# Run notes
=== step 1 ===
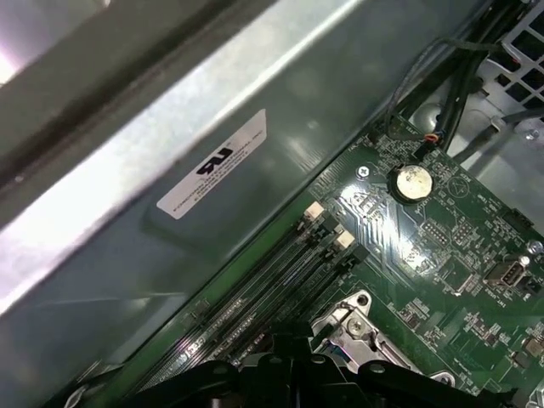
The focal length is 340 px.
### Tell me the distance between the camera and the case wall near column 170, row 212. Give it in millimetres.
about 76mm

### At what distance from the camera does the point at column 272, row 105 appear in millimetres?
about 74mm

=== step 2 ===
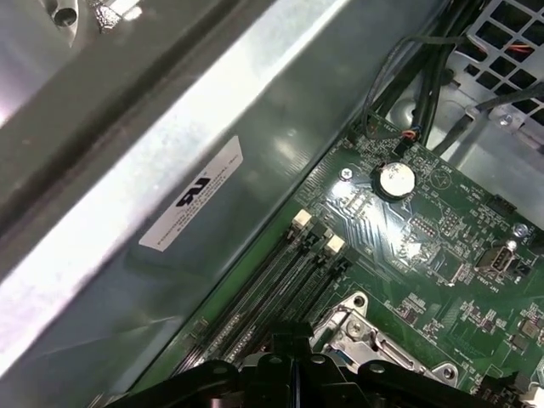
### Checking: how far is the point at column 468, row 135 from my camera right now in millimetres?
about 217mm

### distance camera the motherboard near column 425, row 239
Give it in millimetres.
about 187mm

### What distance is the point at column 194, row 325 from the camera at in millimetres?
about 175mm

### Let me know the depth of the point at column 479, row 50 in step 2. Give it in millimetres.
about 198mm

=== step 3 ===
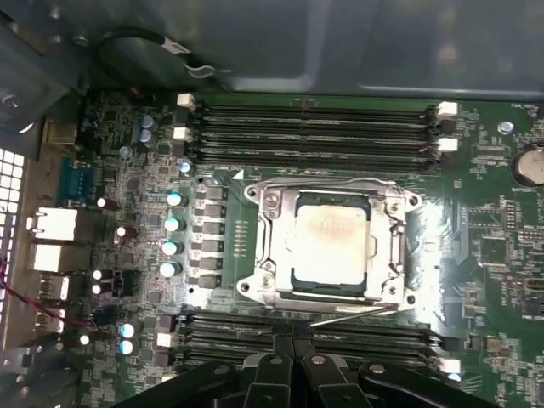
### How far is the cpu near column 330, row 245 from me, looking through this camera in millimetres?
about 190mm

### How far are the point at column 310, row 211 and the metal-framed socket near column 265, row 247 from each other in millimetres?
about 33mm

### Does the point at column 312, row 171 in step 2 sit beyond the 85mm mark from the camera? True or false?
true

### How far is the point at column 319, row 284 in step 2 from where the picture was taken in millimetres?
about 180mm

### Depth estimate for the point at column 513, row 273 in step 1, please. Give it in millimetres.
about 168mm

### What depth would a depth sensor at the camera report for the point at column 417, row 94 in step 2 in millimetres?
about 223mm

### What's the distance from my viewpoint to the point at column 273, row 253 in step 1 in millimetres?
about 181mm

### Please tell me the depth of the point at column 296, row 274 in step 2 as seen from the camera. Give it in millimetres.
about 180mm

